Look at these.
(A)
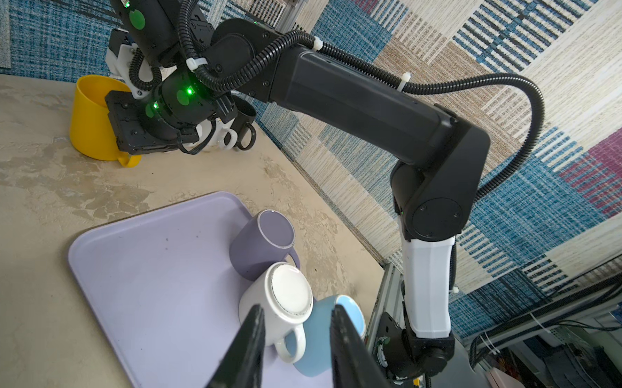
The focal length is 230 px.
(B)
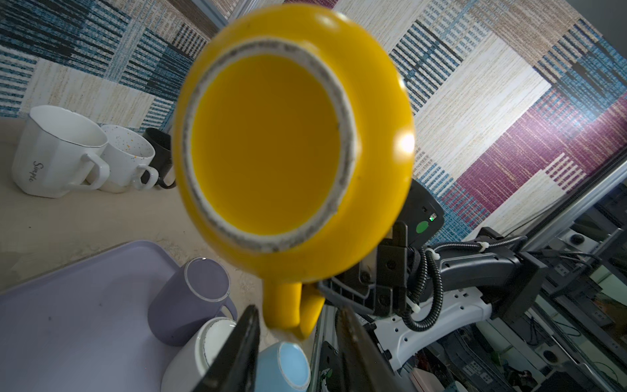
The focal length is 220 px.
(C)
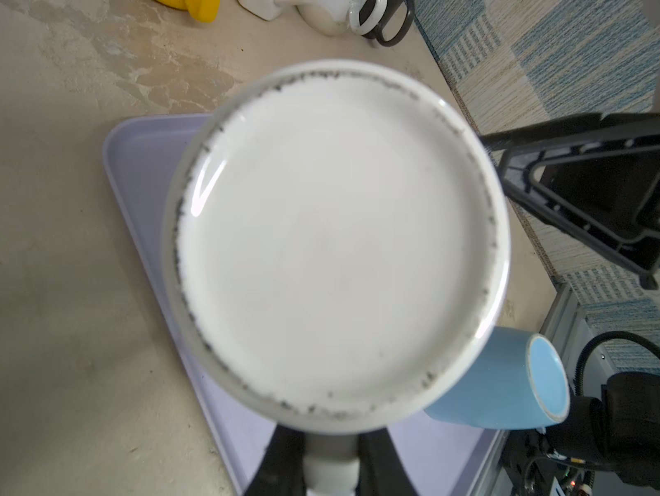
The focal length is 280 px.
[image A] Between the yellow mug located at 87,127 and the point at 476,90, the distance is 76.9 cm.
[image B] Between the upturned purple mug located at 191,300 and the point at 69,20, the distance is 52.2 cm.
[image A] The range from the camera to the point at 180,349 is 27.8 cm.
